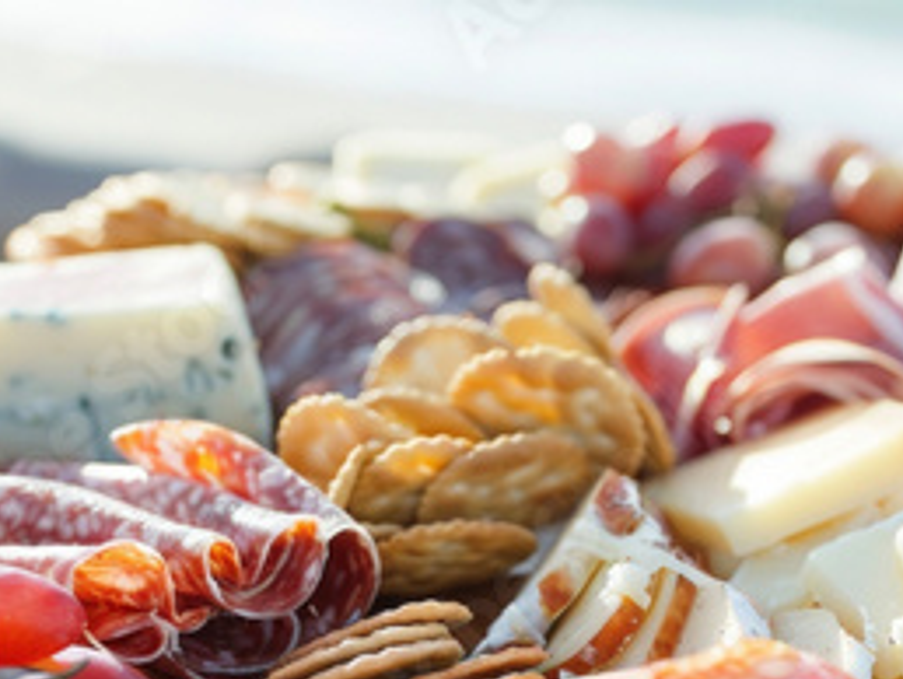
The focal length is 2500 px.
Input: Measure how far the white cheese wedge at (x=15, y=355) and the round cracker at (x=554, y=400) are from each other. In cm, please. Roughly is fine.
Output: 12 centimetres.
